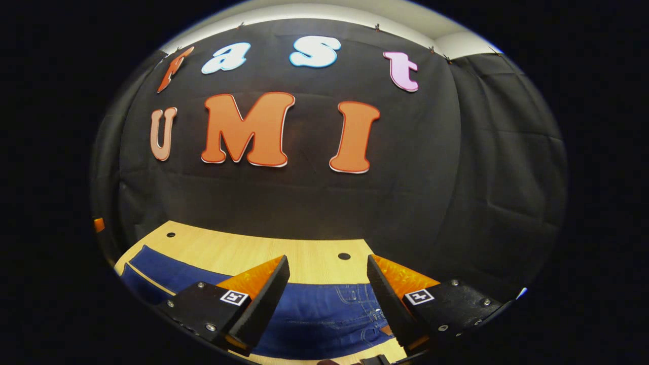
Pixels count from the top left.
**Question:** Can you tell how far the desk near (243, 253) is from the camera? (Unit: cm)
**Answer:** approximately 53.0 cm

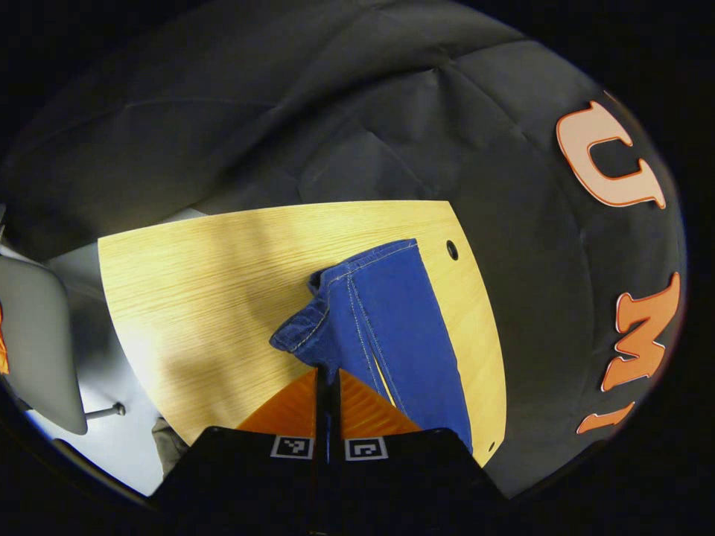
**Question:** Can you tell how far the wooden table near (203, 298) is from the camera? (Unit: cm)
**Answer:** approximately 21.1 cm

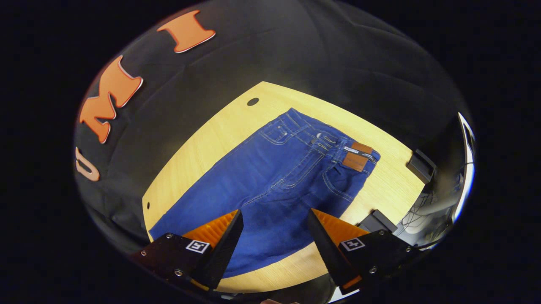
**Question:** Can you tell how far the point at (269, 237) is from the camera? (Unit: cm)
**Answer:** approximately 20.3 cm

